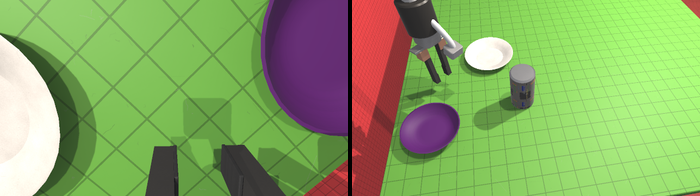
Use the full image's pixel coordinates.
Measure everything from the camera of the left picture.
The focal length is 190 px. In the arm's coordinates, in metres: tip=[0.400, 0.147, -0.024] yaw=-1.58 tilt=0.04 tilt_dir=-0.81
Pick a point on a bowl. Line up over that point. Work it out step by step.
Bowl: pixel (308, 61)
Where the gripper would land: (187, 127)
Gap right in the image ≈ 0.102 m
Gap up in the image ≈ 0.057 m
Image right, in the arm's axes = (cos(yaw), sin(yaw)) = (cos(-1.58), sin(-1.58)) = (-0.009, -1.000)
Image up, in the arm's axes = (-sin(yaw), cos(yaw)) = (1.000, -0.009)
Move = gap right × image right + gap up × image up = 0.102 × (-0.009, -1.000) + 0.057 × (1.000, -0.009) = (0.056, -0.103) m
Goal = tip + move = (0.400, 0.147) + (0.056, -0.103) = (0.456, 0.044) m
Length of the move = √(0.056² + (-0.103)²) = 0.117 m
Lined up already (within 0.02 m)? 0.117 ≥ 0.02, so no
